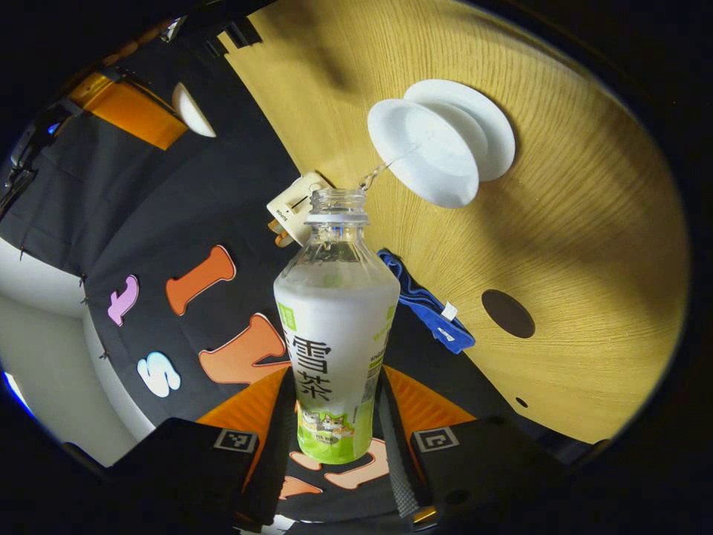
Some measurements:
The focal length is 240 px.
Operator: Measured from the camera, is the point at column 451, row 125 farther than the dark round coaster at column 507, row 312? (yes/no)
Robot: no
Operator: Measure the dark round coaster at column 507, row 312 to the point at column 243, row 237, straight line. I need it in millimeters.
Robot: 639 mm
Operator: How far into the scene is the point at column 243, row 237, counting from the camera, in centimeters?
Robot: 60.9 cm
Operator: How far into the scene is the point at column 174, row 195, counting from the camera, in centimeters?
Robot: 56.6 cm
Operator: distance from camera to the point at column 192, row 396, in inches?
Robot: 21.2 in
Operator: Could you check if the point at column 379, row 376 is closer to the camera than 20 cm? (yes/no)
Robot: yes
